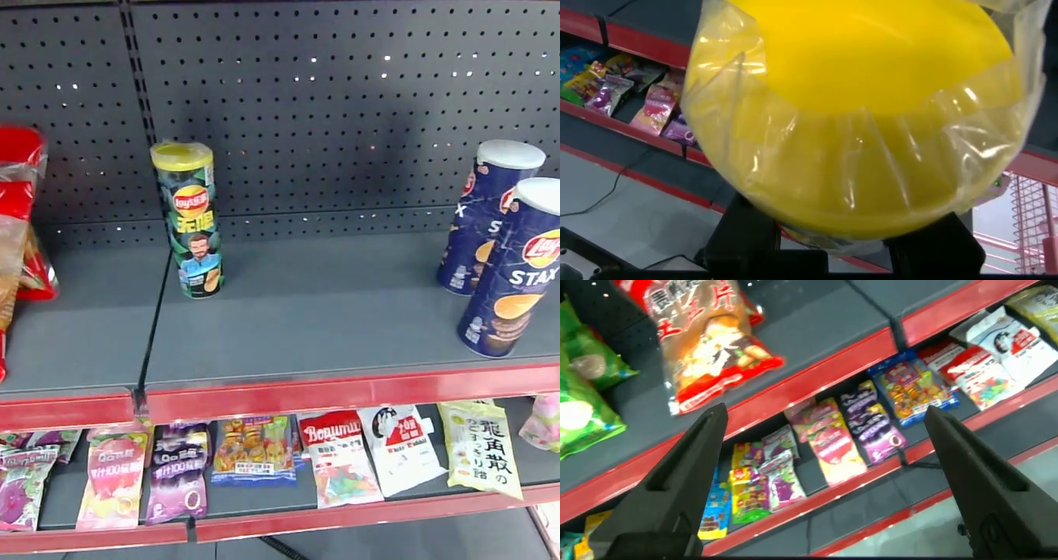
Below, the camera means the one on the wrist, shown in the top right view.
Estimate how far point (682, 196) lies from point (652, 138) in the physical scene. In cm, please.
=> Around 42.2 cm, point to point.
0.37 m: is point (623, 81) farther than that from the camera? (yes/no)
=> yes
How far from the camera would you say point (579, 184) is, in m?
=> Estimated at 1.206 m.
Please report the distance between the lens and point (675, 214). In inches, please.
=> 46.3 in.
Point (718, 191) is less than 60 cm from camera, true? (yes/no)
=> no
